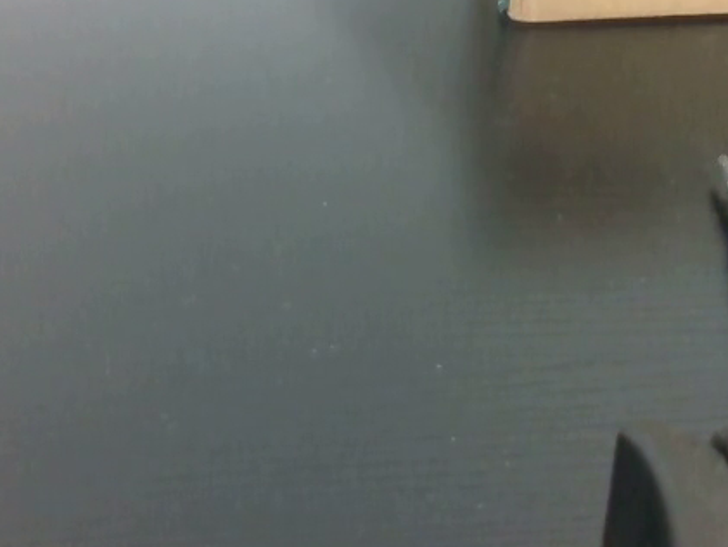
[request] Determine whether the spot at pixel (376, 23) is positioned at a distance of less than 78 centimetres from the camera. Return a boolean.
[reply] True
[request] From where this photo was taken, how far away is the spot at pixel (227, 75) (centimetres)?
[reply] It's 47.5 centimetres away.
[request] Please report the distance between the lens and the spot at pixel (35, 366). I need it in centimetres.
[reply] It's roughly 33.6 centimetres from the lens.
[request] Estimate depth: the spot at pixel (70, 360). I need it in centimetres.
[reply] Roughly 33.8 centimetres.
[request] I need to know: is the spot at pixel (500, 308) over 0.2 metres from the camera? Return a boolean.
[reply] True
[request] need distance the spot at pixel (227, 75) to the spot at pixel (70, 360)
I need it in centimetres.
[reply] Best guess: 18.4 centimetres.
